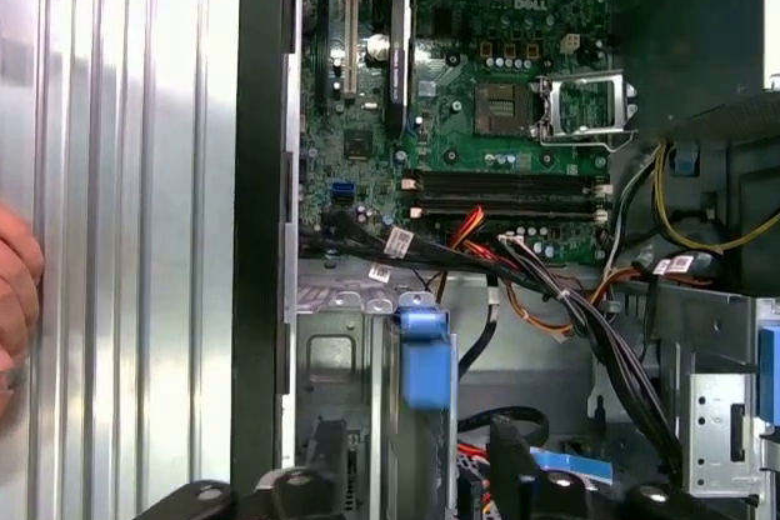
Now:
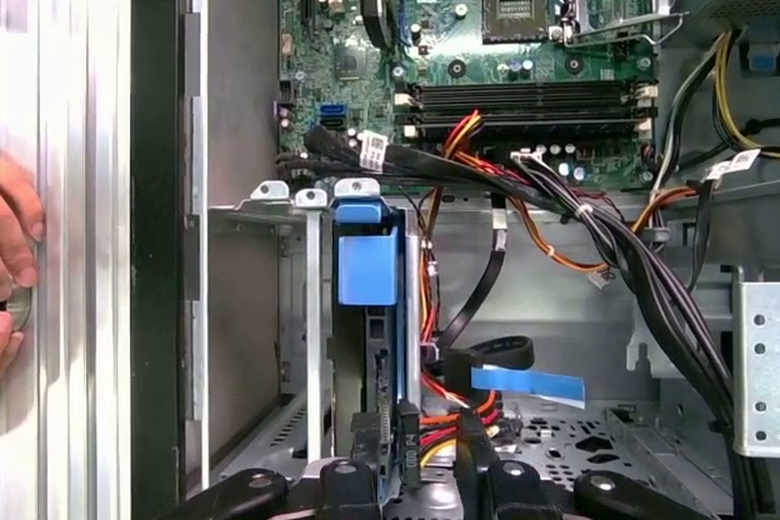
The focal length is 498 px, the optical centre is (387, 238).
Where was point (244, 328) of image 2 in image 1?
hidden
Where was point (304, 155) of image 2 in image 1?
[317, 228]
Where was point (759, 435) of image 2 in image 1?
[699, 482]
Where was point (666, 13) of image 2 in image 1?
[621, 129]
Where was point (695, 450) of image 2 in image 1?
[635, 478]
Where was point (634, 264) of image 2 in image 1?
[602, 340]
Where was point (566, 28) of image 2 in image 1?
[542, 129]
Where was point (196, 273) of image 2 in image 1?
[286, 371]
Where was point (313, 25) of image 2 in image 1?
[325, 108]
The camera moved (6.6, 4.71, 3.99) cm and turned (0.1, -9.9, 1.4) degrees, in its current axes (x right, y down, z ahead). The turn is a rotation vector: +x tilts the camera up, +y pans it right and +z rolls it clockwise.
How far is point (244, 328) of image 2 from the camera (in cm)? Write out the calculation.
In image 1: hidden, so can't triangulate
Depth ≈ 27.7 cm
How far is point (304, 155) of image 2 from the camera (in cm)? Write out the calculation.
In image 1: (317, 228)
Lens distortion: small
With the camera's turn undone = (317, 228) rotated by (-0.1, 9.9, -1.4) degrees = (403, 230)
Disparity in x = 403 − 304 = 99 px
Pixels from centre = 403 − 387 = 16 px
Depth = (focal length × move right − pixels from centre × move ahead) ÷ disparity = (498 × 6.6 − 16 × 3.99) ÷ 99 = (3286.8 − 63.84) ÷ 99 = 3222.96 ÷ 99 = 32.6 cm
